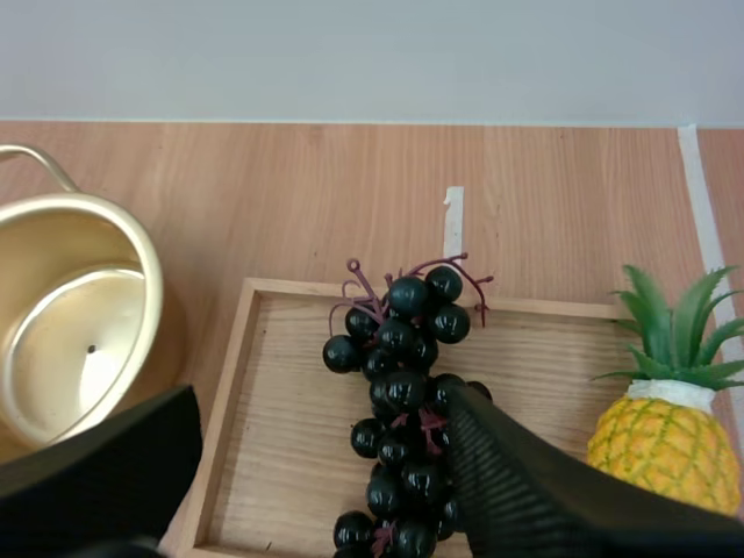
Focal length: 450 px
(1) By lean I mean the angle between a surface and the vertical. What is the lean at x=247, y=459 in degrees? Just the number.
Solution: 89
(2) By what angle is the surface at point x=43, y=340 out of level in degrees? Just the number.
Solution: 7
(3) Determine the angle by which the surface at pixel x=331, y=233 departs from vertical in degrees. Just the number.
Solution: 90
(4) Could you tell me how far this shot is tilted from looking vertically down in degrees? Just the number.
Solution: 24
